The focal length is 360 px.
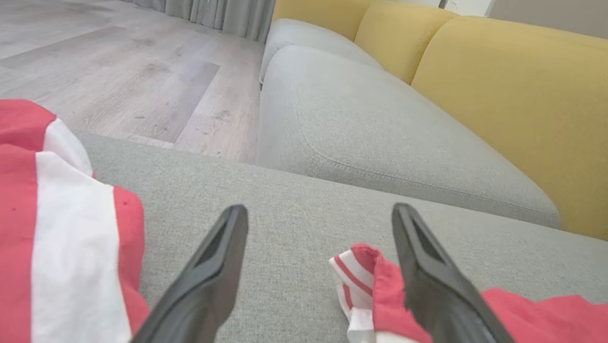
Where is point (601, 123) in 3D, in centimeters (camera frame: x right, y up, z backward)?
(60.0, 9.8, -70.1)

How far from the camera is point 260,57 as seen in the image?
2.833 metres

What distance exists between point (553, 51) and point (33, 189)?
1081 millimetres

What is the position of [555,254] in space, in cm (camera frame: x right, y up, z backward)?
(27.7, -9.1, -38.1)

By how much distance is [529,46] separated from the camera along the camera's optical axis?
0.972m

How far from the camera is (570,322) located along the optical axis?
0.231 meters

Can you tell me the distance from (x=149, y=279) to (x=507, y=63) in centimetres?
112.9

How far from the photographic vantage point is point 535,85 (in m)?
0.899

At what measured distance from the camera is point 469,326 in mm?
66

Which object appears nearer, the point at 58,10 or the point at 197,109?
the point at 197,109

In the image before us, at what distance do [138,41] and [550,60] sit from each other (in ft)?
6.924

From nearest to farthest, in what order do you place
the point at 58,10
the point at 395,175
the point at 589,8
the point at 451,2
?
the point at 395,175 < the point at 589,8 < the point at 451,2 < the point at 58,10

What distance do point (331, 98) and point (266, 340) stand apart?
665mm

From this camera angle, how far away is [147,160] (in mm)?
334

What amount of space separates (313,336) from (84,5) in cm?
318.6

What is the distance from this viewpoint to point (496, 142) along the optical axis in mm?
981

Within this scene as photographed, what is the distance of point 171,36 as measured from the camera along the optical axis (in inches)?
99.61

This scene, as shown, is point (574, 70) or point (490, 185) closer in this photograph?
point (490, 185)

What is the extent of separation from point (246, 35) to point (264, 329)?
3560 mm

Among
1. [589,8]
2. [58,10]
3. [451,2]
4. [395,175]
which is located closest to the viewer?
[395,175]

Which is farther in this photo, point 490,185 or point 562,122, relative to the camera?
point 562,122

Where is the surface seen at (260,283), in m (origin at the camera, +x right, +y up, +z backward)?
(-0.027, -0.068, -0.219)

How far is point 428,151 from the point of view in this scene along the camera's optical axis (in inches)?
25.91
